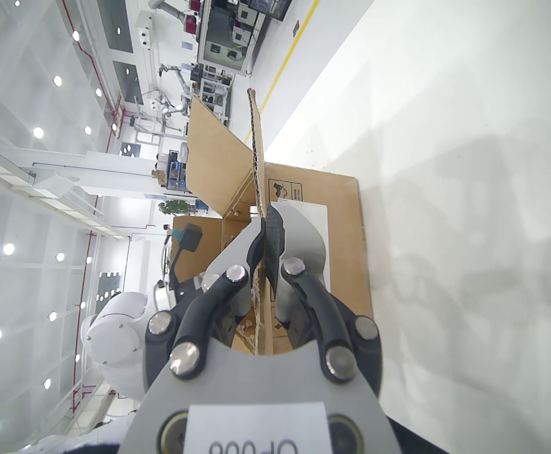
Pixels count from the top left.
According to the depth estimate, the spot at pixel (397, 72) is 26 cm from the camera.
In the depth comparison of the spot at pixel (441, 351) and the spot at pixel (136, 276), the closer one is the spot at pixel (441, 351).
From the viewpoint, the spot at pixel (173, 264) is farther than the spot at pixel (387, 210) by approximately 7 cm.
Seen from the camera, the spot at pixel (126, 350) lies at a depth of 29 cm.
